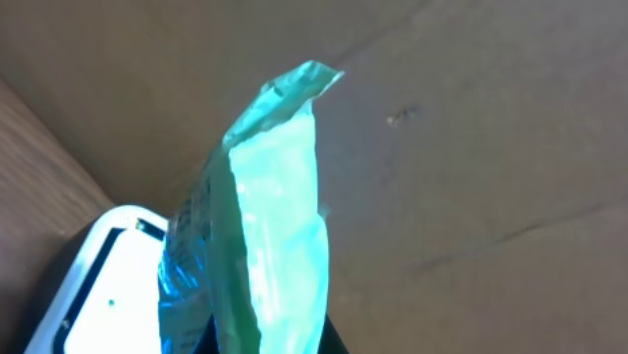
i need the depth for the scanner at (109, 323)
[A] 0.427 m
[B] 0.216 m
B

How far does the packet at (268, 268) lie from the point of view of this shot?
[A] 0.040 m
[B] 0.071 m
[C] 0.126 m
B

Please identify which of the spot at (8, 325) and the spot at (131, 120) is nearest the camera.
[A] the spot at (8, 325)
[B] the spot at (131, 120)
A

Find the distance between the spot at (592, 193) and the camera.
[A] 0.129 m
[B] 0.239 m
B

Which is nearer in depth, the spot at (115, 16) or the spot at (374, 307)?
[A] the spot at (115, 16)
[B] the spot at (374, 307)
A

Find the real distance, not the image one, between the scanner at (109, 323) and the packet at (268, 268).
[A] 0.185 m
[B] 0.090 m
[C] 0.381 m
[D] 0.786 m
A

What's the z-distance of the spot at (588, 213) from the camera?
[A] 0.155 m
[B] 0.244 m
B

